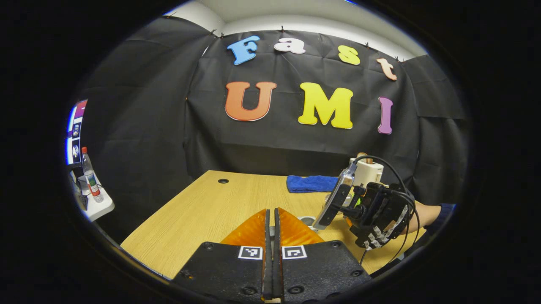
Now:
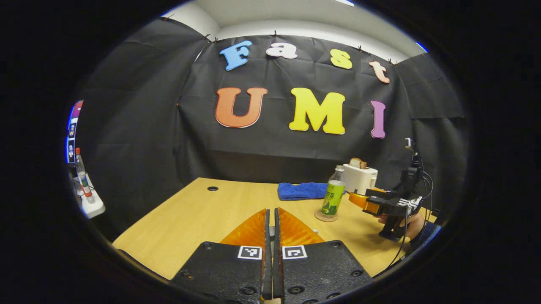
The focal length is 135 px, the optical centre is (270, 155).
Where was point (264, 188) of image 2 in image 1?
[274, 180]
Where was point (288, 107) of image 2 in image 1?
[297, 101]
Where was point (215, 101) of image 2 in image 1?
[225, 95]
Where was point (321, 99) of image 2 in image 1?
[330, 93]
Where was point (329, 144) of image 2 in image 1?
[336, 138]
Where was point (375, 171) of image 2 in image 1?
[381, 166]
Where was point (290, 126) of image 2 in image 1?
[300, 120]
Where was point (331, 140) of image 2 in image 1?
[339, 135]
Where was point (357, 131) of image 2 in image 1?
[364, 126]
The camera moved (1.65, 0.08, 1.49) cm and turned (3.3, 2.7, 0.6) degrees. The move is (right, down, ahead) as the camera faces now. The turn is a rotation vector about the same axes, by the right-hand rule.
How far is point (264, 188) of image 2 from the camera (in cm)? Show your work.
Same point in image 1: (274, 180)
Lens distortion: too large to triangulate
Depth by eye ≈ 67.8 cm
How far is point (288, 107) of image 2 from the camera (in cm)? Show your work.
Same point in image 1: (297, 101)
Lens distortion: too large to triangulate
Depth by eye ≈ 73.9 cm
